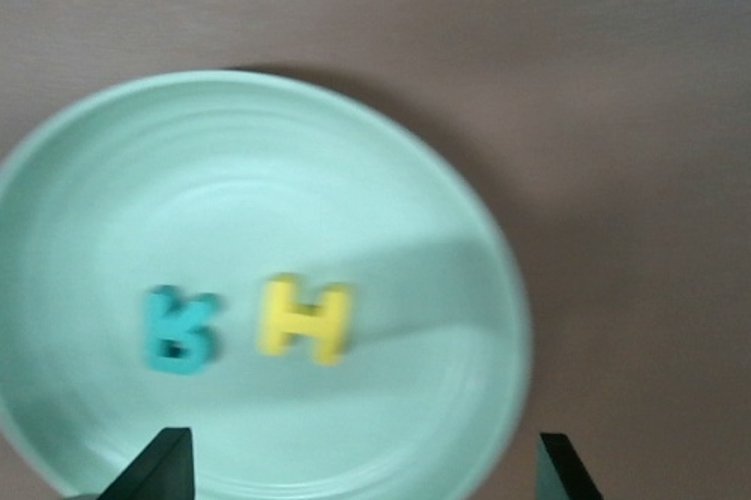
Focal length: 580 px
Move the end effector until it points at the pale green plate near (51, 191) — how far in each direction, sideways and vertical? I need it in centimeters. Tell me briefly. Answer: 11.3cm to the left and 7.6cm up in the gripper's frame.
Move the end effector until it points at the teal letter near (180, 329) — how far in each direction, sideways and vertical? I need it in centimeters. Tell me briefly. Answer: 7.5cm to the left and 2.4cm up in the gripper's frame.
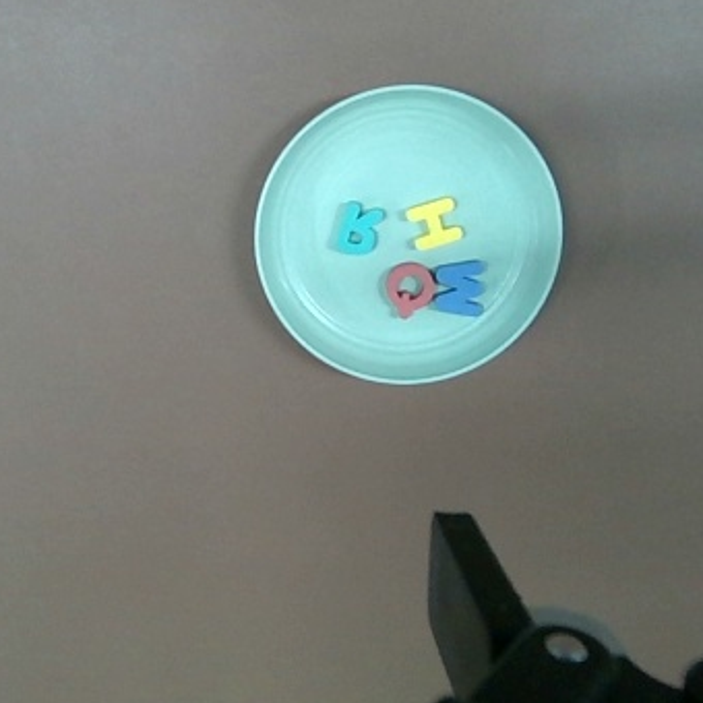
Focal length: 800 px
Move the end effector until it points at the green plate near (292, 282) — how far in each direction, sideways and vertical? I need it in centimeters. Tell me briefly. Answer: 4.2cm to the right and 0.5cm up in the gripper's frame.
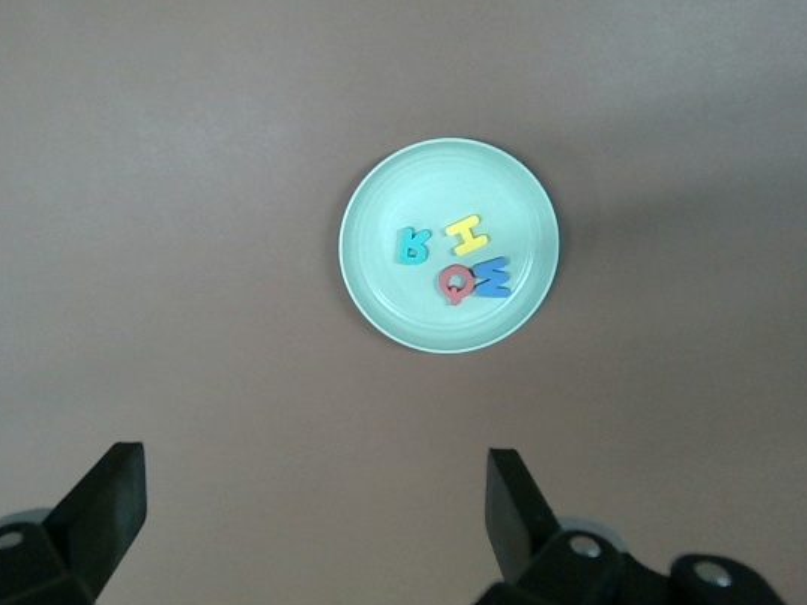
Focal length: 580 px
Move the end effector until it points at the green plate near (379, 207) — how far in each direction, sideways and vertical? I need it in centimeters. Tell me briefly. Answer: 3.4cm to the right and 7.6cm up in the gripper's frame.
